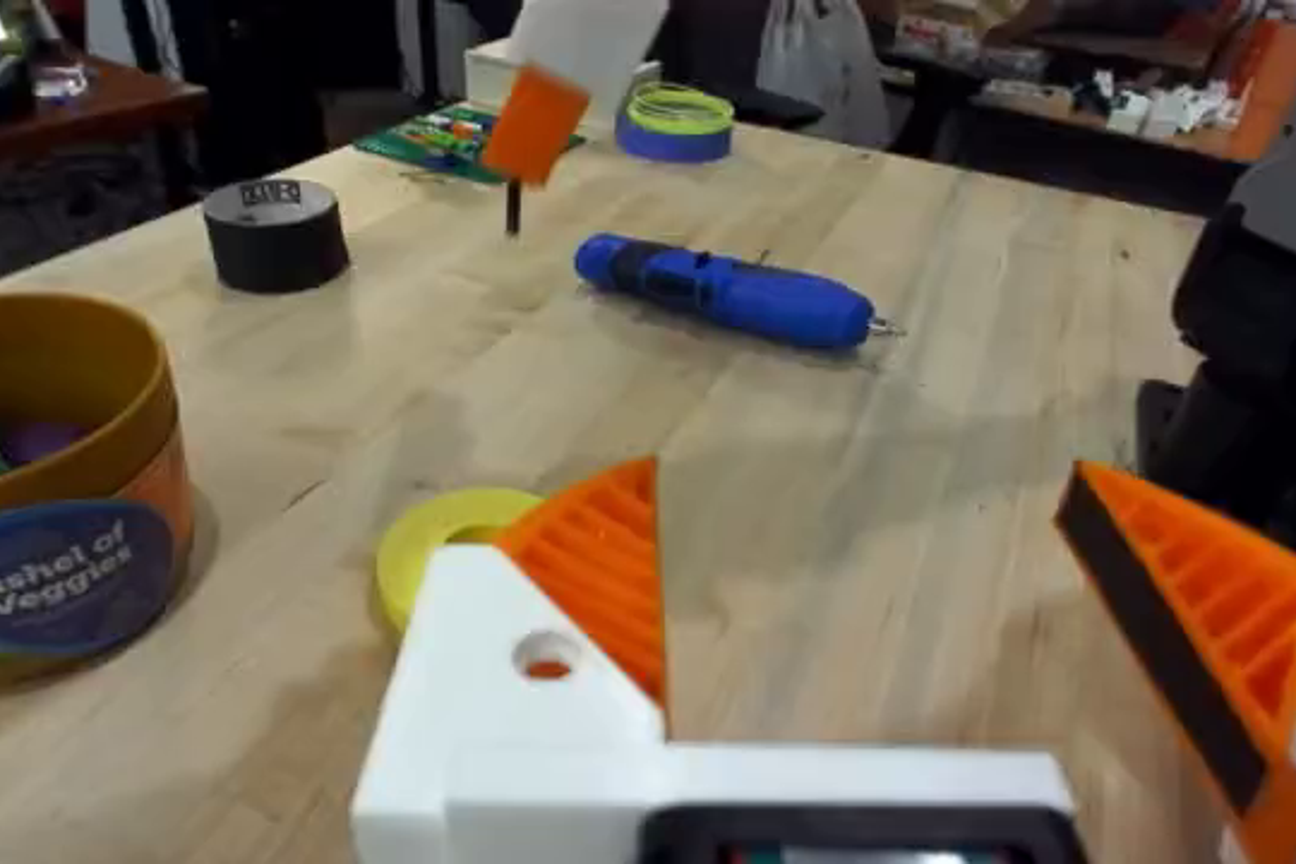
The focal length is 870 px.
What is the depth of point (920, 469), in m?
0.477
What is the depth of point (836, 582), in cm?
40.0
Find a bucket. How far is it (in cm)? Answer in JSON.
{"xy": [42, 514], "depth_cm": 28.1}
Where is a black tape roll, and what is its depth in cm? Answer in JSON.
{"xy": [272, 231], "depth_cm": 56.0}
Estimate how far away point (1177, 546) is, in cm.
17.0
